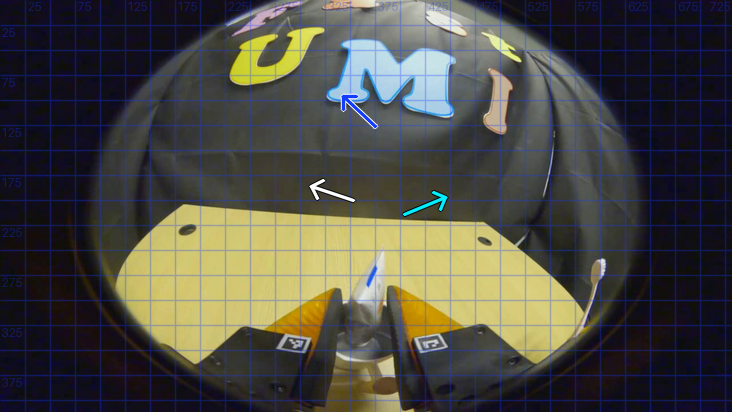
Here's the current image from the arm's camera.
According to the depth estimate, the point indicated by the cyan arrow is 606 millimeters from the camera.
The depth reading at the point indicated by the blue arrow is 423 millimeters.
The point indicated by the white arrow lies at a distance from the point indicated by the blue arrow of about 324 millimeters.
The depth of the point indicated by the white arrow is 538 millimeters.
